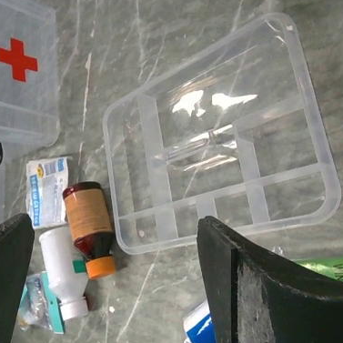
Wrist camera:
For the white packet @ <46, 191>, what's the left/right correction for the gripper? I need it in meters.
left by 0.104 meters
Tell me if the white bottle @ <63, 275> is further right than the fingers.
no
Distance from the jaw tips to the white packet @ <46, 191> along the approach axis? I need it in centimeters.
19.8 centimeters
